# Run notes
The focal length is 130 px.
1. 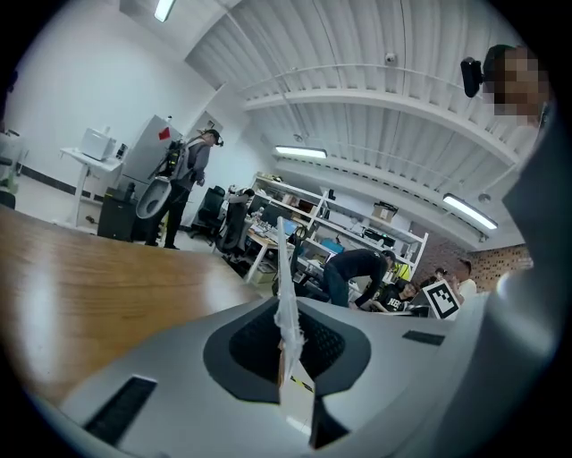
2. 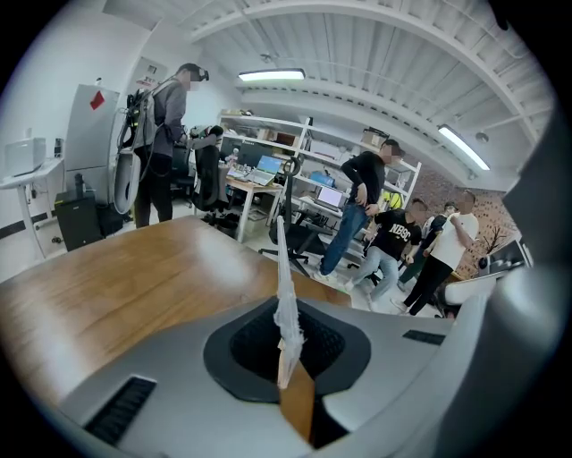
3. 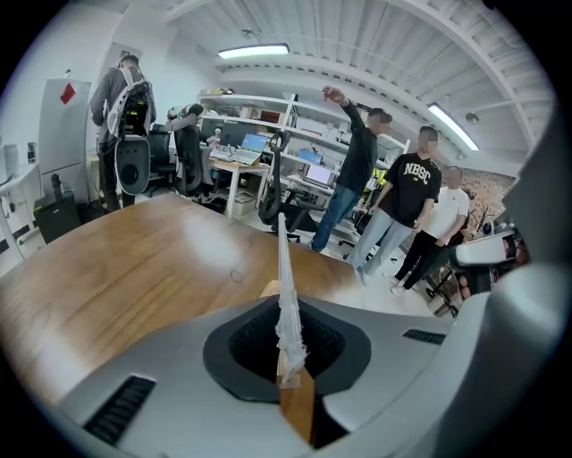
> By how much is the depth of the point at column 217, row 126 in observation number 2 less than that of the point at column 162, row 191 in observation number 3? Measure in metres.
0.76 meters.
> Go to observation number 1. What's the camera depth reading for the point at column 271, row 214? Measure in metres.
2.57 meters.
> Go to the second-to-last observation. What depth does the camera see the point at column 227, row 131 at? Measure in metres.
2.39 meters.
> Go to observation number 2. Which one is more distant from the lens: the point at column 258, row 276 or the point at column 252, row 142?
The point at column 252, row 142.
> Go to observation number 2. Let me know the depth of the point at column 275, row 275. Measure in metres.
0.33 meters.
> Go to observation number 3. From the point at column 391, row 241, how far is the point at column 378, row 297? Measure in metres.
0.67 meters.
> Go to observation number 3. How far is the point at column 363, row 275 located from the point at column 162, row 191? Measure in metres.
3.27 meters.
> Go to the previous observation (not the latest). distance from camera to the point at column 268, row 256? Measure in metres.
1.60 meters.
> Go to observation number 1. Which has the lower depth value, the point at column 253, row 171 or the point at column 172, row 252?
The point at column 172, row 252.
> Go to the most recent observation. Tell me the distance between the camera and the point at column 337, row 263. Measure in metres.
0.31 meters.
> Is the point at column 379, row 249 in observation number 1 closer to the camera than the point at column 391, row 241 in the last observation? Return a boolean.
False
